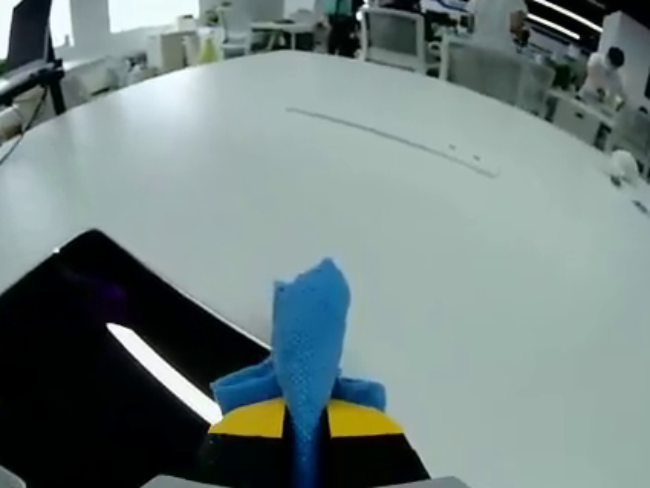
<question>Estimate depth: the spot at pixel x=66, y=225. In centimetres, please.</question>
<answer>21.0 cm</answer>
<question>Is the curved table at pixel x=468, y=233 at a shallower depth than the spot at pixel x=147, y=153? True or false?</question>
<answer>true</answer>
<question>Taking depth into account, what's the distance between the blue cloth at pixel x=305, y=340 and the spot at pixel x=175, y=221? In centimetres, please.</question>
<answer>16.2 cm</answer>
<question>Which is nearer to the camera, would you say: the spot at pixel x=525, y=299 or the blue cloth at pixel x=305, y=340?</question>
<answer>the blue cloth at pixel x=305, y=340</answer>
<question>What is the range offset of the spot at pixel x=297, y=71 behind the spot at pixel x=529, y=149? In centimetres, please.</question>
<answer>22.3 cm</answer>
